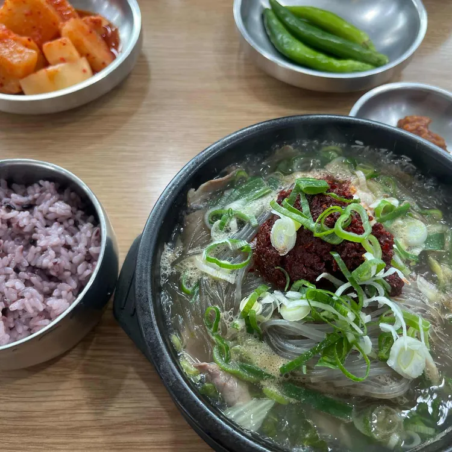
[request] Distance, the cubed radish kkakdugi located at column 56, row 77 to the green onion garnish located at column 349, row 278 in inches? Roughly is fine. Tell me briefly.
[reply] approx 8 in
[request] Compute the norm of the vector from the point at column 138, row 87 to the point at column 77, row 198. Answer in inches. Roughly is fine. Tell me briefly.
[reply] I'd say 4 in.
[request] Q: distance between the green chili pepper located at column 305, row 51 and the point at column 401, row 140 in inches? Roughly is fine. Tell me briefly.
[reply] Approximately 5 in.
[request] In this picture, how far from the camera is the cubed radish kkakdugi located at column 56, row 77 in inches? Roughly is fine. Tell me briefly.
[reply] The camera is 14 in from the cubed radish kkakdugi located at column 56, row 77.
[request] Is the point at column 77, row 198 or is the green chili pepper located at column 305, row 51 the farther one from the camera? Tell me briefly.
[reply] It would be the green chili pepper located at column 305, row 51.
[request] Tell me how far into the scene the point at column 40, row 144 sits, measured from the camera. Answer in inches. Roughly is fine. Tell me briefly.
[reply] 14 in, roughly.
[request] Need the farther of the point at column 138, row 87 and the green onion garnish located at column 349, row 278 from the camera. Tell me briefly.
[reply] I'd go with the point at column 138, row 87.
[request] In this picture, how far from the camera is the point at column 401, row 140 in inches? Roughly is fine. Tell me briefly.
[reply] Looks like 11 in.
